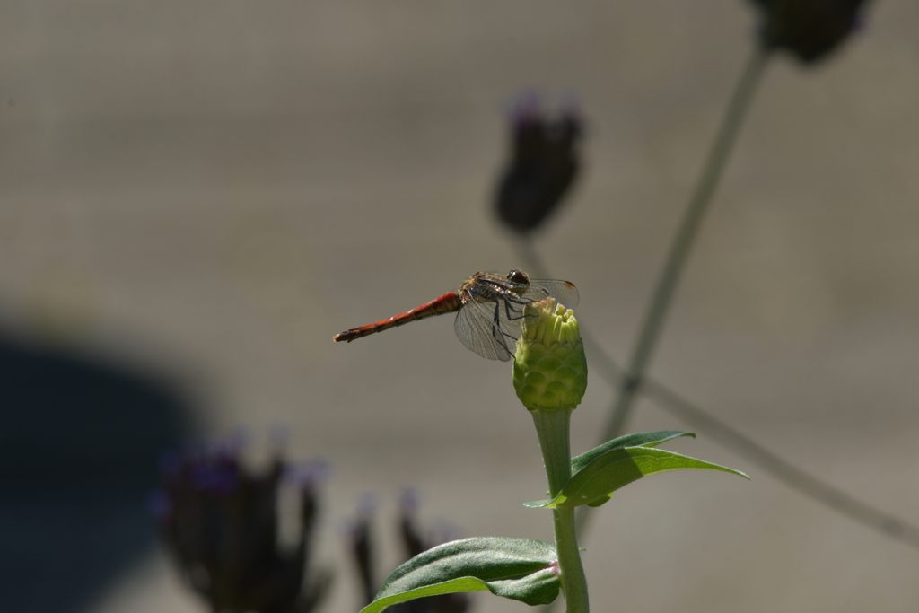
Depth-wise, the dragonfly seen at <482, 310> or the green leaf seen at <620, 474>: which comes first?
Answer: green leaf
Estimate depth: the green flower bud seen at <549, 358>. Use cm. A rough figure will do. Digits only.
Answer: 23
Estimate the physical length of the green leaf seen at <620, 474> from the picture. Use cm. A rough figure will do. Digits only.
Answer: 3
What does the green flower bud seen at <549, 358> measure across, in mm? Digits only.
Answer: 11
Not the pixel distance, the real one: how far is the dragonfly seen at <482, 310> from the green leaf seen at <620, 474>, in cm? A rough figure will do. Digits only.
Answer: 9
